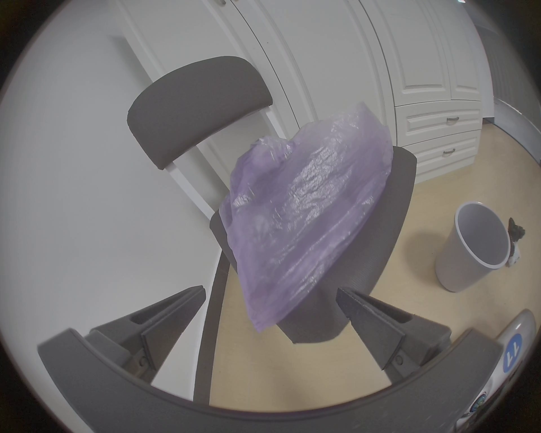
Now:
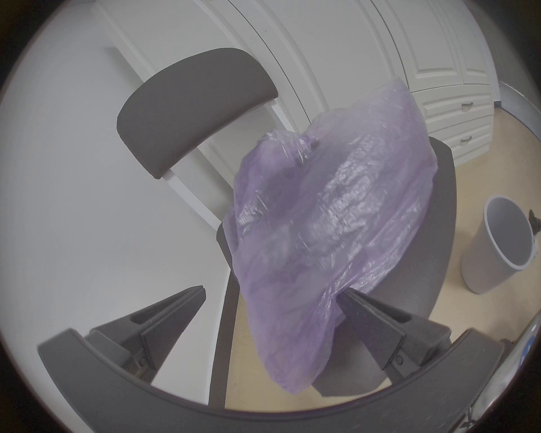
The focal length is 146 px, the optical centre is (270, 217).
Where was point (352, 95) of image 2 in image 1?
[340, 106]
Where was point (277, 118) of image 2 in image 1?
[270, 124]
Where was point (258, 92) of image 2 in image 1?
[256, 99]
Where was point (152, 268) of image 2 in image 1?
[145, 254]
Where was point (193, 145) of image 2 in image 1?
[196, 141]
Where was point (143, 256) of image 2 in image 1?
[138, 243]
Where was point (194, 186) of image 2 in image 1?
[189, 181]
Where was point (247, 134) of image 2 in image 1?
[243, 136]
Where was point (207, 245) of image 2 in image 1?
[198, 238]
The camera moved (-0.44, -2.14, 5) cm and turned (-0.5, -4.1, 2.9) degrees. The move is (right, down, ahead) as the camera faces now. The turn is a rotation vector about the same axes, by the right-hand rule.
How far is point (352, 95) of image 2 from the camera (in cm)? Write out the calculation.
Match in image 1: (340, 106)
Lens distortion: too large to triangulate
Estimated depth ≈ 33.8 cm
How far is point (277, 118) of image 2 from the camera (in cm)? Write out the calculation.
Match in image 1: (270, 124)
Lens distortion: too large to triangulate
Estimated depth ≈ 37.4 cm
